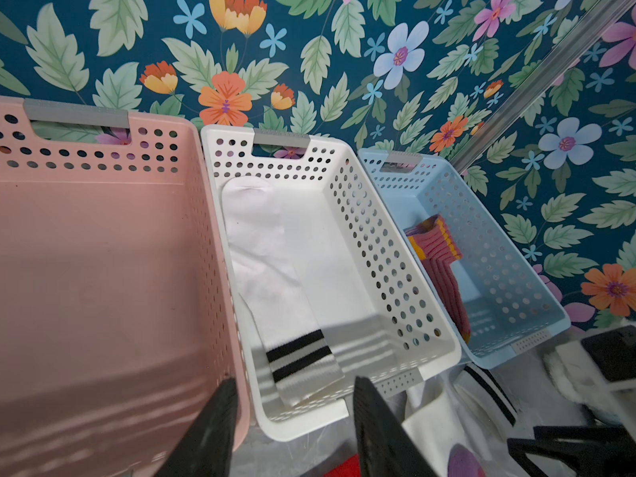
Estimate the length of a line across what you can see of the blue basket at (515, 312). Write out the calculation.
True size ~ 30.3 cm
Edges: (418, 154), (525, 350)
Size in the image = sqrt((525 - 418)**2 + (350 - 154)**2) = 223 px
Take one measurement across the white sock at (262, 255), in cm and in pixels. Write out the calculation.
True size ~ 26.5 cm
Edges: (233, 178), (313, 393)
Size in the image = sqrt((313 - 233)**2 + (393 - 178)**2) = 229 px
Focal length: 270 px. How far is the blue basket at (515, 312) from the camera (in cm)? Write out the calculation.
Depth = focal length * true size / size in the image = 270 * 30.3 / 223 = 36.7 cm
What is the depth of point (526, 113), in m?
0.575
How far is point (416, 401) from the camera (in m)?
0.303
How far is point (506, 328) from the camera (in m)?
0.403
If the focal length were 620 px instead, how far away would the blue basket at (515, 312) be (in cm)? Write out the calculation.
Depth = focal length * true size / size in the image = 620 * 30.3 / 223 = 84.2 cm
